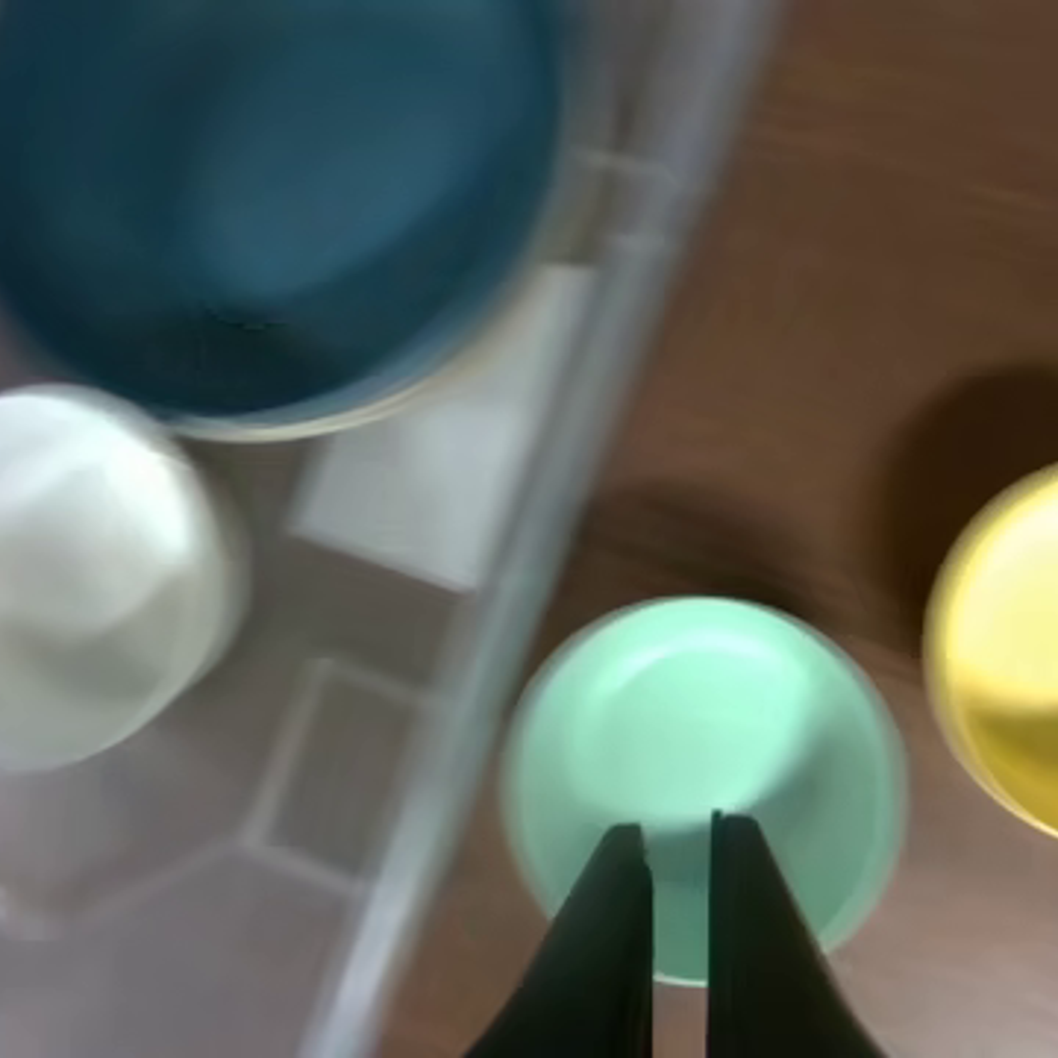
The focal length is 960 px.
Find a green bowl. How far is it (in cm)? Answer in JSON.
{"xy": [700, 709], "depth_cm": 34.1}
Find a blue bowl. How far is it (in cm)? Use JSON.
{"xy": [257, 166], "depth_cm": 33.5}
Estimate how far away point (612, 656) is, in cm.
33.1
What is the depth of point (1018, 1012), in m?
0.33
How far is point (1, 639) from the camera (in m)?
0.34
